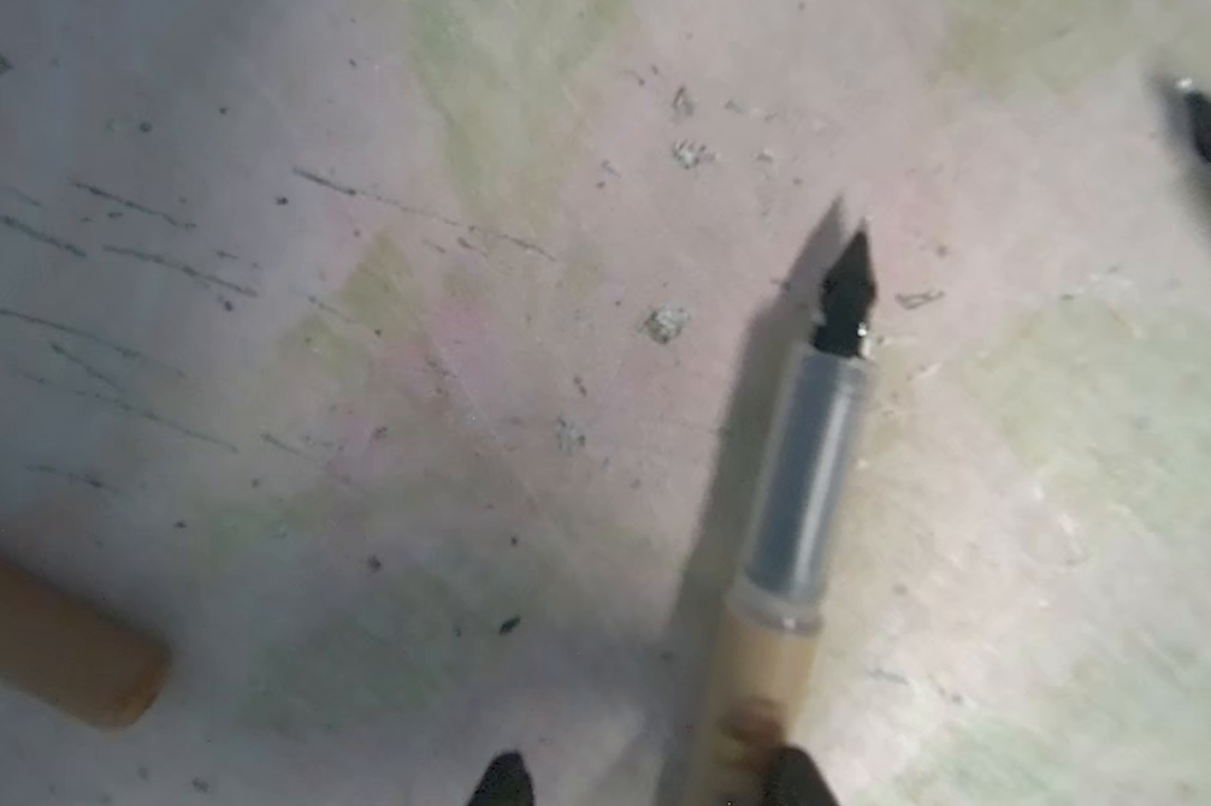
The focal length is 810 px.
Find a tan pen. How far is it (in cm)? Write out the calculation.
Location: (773, 616)
Edges: (729, 596), (821, 618)
Apparent size = √((821 - 729)² + (618 - 596)²) = 95 px
Real size ≈ 1.2 cm
Distance = focal length · real size / apparent size = 810 · 1.2 / 95 = 10.2 cm
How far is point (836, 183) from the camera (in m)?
0.10
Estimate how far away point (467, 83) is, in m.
0.10
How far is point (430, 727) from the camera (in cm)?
10.8
